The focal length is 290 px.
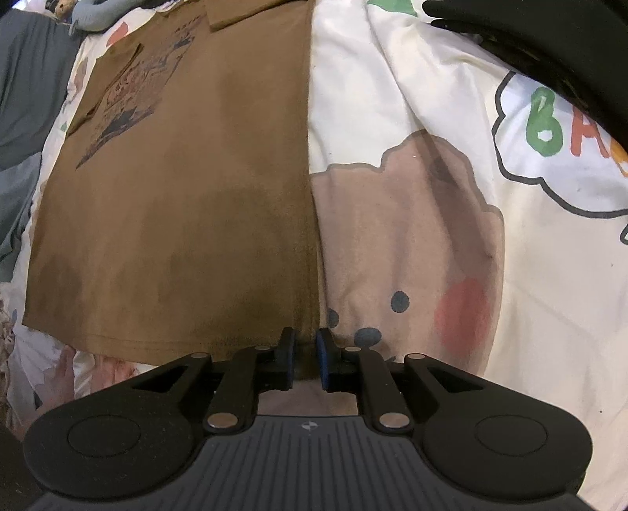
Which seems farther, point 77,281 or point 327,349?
point 77,281

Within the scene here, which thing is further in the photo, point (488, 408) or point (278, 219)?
point (278, 219)

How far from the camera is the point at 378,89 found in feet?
0.527

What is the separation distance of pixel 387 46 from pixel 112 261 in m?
0.283

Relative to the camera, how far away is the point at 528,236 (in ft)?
0.374

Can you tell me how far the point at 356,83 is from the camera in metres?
0.168

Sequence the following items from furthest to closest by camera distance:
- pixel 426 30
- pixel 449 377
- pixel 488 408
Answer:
pixel 426 30, pixel 449 377, pixel 488 408

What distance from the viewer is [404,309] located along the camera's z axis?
0.131 meters

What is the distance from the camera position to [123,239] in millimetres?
222

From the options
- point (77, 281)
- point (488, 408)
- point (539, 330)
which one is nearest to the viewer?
point (488, 408)

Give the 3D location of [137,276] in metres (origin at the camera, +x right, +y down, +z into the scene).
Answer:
(-0.135, 0.008, 0.203)

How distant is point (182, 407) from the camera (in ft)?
0.199

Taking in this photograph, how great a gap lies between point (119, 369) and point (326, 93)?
258 mm

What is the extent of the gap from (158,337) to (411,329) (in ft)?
0.498

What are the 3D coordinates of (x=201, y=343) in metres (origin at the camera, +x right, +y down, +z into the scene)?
(-0.061, 0.043, 0.155)

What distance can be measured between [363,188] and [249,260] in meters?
0.076

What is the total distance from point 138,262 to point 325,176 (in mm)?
159

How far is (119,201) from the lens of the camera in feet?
0.790

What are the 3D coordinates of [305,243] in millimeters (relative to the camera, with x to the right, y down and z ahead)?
(-2, -13, 156)

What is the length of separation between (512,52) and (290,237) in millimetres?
184

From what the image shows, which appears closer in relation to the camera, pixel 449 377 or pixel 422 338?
pixel 449 377

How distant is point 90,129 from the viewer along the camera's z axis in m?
0.352

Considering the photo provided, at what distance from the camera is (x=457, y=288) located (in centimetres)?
12.3
